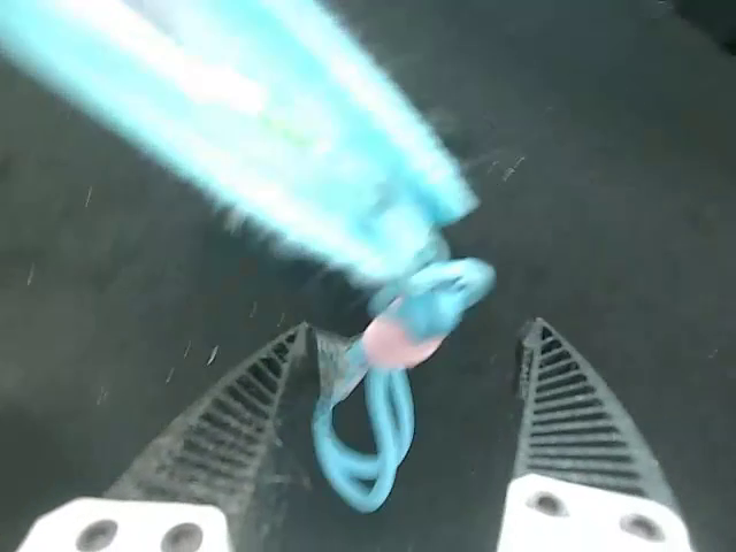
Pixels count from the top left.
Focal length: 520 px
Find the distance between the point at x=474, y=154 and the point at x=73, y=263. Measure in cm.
22.3
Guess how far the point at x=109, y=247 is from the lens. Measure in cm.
26.0
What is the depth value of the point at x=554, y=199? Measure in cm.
29.9
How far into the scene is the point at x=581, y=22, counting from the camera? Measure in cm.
36.7
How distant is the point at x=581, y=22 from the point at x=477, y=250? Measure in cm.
20.7
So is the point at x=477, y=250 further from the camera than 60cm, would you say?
no
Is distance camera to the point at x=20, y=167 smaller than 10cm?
no
